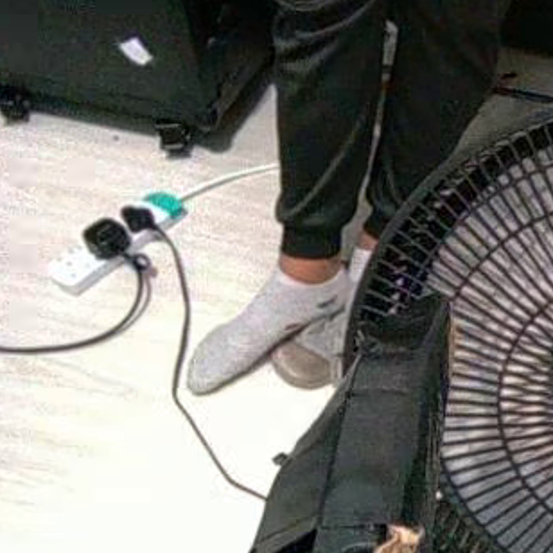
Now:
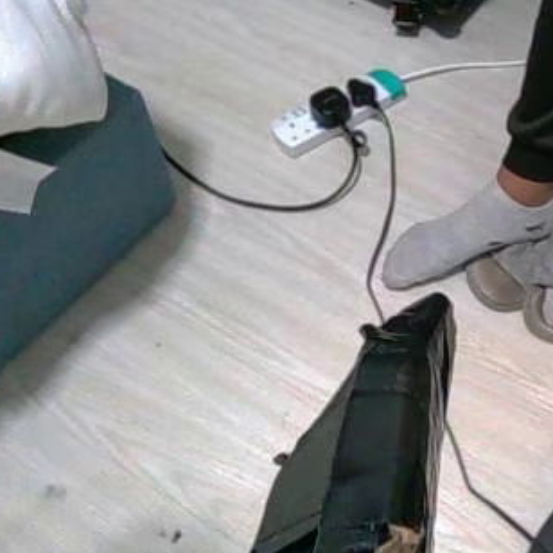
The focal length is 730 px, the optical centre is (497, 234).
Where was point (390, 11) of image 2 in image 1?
[156, 138]
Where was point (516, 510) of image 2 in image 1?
out of view
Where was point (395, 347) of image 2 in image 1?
on the gripper
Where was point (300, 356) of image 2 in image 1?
[112, 485]
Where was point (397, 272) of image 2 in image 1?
[201, 376]
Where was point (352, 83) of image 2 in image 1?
[126, 211]
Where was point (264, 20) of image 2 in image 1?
[26, 171]
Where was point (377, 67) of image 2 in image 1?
[152, 192]
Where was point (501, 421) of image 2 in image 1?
hidden
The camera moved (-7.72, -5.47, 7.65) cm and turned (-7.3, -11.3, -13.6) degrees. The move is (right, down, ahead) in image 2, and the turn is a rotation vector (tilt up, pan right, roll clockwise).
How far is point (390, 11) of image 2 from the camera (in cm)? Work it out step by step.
In image 1: (156, 138)
Lens distortion: small
Corrected for the turn = (156, 138) rotated by (7.3, 11.3, 13.6) degrees = (351, -8)
Shift in x = 351 − 390 = -39 px
Pixels from centre = 351 − 497 = -146 px
Depth = (focal length × move right − pixels from centre × move ahead) / shift = (730 × (-7.72) − (-146) × 7.65) / (-39) = (-5635.6 − (-1116.9)) / (-39) = -4518.7 / (-39) = 115.9 cm
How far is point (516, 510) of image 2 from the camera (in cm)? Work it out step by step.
In image 1: out of view, so can't triangulate
Estimated depth ≈ 73.5 cm
